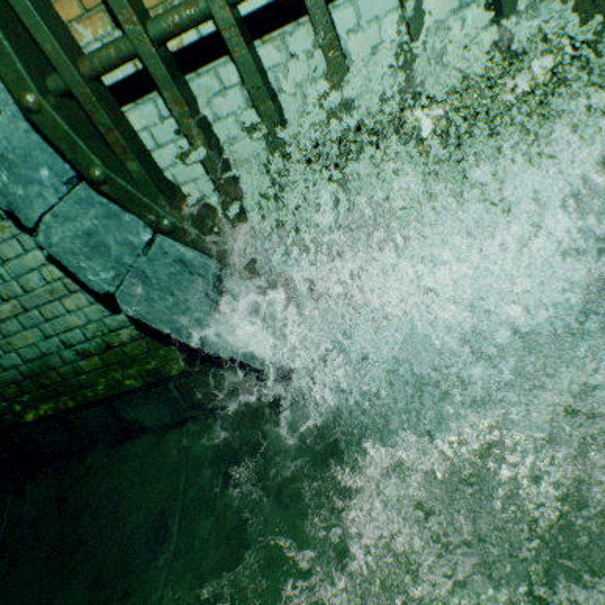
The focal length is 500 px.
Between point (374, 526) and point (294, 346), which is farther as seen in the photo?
point (294, 346)

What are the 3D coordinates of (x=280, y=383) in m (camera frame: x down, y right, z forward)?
(0.45, -0.11, 2.72)

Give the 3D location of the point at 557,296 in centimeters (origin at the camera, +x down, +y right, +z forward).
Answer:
(-2, 110, 211)

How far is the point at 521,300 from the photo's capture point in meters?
2.14

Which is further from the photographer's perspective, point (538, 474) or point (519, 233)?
point (519, 233)

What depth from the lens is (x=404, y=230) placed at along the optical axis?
2.24 meters

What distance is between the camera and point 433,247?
7.37ft

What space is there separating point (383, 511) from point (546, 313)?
1111mm

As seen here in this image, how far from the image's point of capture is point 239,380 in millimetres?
2743

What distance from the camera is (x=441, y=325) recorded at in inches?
88.1

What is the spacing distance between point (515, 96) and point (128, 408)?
98.5 inches

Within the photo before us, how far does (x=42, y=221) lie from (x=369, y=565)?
2011 millimetres

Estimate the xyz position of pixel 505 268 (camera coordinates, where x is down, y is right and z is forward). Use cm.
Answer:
(-14, 86, 209)

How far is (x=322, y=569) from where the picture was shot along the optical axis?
1933mm

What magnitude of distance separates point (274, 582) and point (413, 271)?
4.74ft

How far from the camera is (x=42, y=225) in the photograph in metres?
2.31

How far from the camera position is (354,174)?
2137 millimetres

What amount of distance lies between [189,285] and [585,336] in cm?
179

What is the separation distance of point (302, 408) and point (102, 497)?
1268 mm

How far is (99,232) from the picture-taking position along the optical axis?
7.49 ft

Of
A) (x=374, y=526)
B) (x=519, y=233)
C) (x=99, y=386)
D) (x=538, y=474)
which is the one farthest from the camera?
(x=99, y=386)

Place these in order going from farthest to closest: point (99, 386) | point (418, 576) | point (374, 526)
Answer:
point (99, 386), point (374, 526), point (418, 576)
